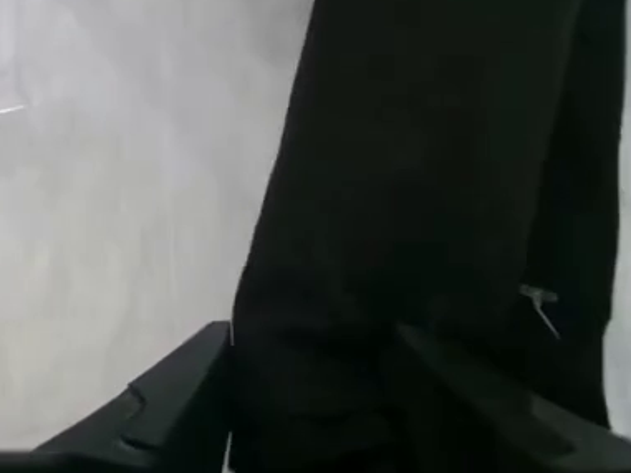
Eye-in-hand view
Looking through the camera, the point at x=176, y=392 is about 7.0 centimetres away.
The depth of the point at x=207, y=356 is 8.4 centimetres.
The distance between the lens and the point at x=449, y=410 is 8.0 centimetres.
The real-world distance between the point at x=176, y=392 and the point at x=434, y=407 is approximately 4.0 centimetres.
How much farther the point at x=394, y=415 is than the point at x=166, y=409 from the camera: 3.6 centimetres.
